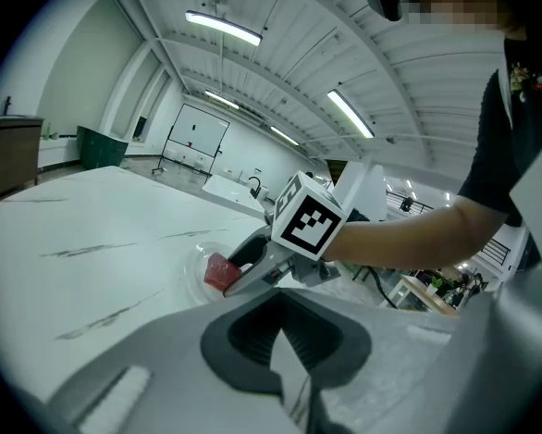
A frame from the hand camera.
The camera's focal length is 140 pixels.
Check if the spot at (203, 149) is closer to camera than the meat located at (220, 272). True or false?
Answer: false
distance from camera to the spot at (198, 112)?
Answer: It's roughly 2.64 m from the lens.
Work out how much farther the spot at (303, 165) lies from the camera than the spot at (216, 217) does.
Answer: Something like 5.10 m.
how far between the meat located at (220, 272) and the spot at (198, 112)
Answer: My estimate is 3.89 m.
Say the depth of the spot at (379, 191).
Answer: Its depth is about 4.16 m.
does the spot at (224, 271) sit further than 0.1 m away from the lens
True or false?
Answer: true
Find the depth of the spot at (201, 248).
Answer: The camera is 0.27 m from the spot at (201, 248).
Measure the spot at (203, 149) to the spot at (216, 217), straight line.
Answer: Straight line: 3.38 m.
